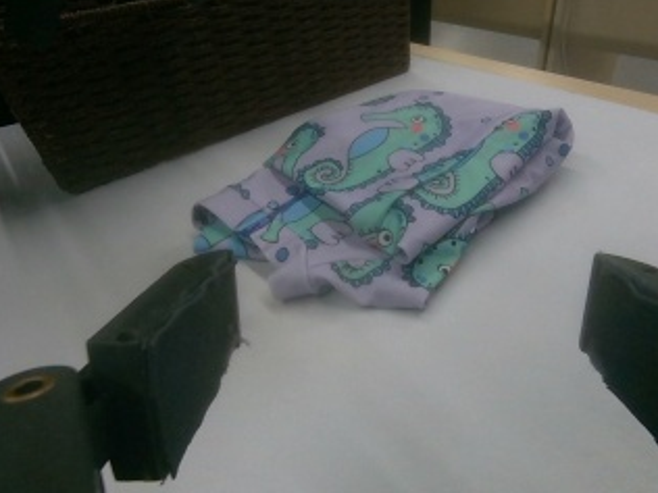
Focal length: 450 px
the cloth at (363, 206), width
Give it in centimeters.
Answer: ~19.5 centimeters
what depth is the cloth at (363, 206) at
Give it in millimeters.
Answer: ~245 millimeters
